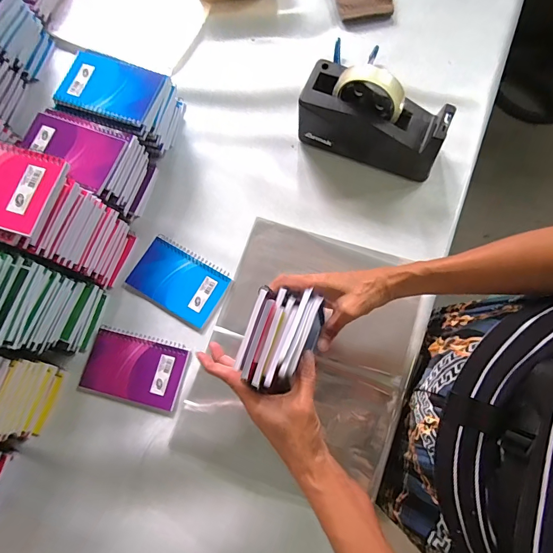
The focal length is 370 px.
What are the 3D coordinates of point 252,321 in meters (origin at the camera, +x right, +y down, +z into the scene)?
(-0.023, 0.045, 0.368)

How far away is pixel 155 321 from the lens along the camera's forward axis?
524mm

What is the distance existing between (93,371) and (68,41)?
0.585 metres

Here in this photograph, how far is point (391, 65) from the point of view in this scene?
24.02 inches

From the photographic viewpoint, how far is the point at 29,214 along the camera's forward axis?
0.357 m

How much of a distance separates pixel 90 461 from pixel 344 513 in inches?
13.08

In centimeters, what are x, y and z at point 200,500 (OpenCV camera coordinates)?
(-9.3, 27.5, 46.0)

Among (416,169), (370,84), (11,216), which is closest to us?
(11,216)

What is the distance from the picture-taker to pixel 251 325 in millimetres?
367

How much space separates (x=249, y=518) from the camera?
461 mm

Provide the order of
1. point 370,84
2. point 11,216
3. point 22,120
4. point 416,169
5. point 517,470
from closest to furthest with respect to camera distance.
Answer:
1. point 517,470
2. point 11,216
3. point 370,84
4. point 416,169
5. point 22,120

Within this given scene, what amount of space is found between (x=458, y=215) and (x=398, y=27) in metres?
0.352

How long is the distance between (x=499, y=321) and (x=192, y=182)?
453mm

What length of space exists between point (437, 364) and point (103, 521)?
0.437m

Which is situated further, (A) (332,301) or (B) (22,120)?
(B) (22,120)

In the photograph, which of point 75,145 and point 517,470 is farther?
point 75,145

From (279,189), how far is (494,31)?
0.472 metres

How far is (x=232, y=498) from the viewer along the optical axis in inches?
18.26

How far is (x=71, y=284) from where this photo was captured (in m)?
0.465

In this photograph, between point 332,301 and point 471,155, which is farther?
point 471,155

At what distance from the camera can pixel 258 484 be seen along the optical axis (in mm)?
458

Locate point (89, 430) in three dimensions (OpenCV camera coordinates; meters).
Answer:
(-0.245, 0.201, 0.490)

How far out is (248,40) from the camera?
0.647 metres
